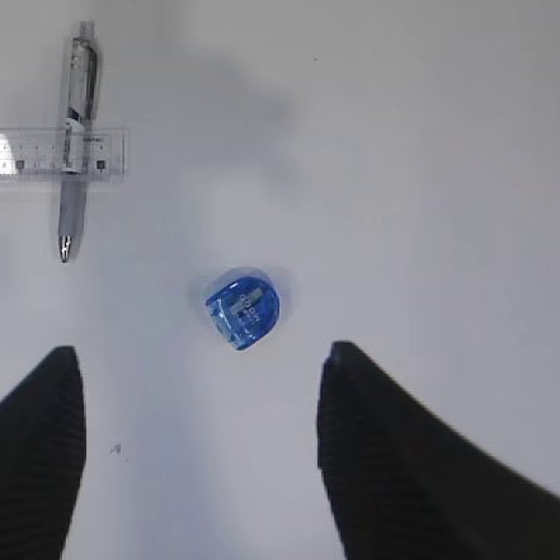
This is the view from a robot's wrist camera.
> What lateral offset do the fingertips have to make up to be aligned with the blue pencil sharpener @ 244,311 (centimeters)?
Right by 3.1 centimeters.
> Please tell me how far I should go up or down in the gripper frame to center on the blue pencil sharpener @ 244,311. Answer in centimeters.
Down by 11.9 centimeters.
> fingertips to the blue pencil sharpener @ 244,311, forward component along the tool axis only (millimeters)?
209 millimeters.
